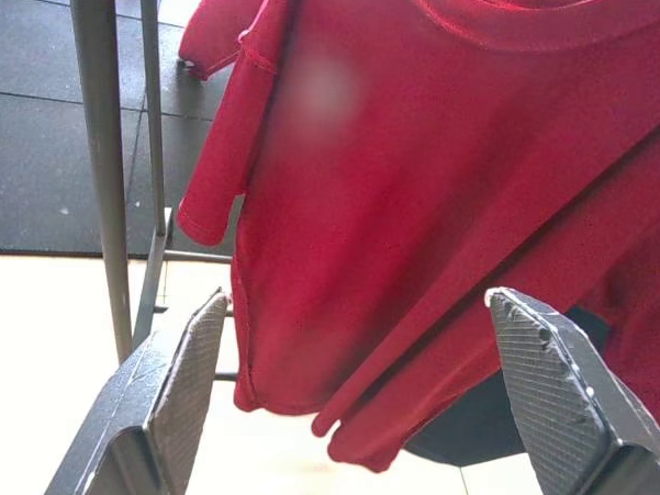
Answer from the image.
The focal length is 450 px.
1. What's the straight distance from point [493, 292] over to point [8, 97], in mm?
Just about 1234 mm.
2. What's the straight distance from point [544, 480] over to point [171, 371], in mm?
Just about 72 mm.
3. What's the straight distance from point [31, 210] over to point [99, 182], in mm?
Just about 719 mm.
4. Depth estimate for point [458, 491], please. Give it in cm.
Roughly 81.4 cm.
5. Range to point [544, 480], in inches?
It's about 3.3 in away.
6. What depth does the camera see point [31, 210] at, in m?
I'd say 0.895 m.
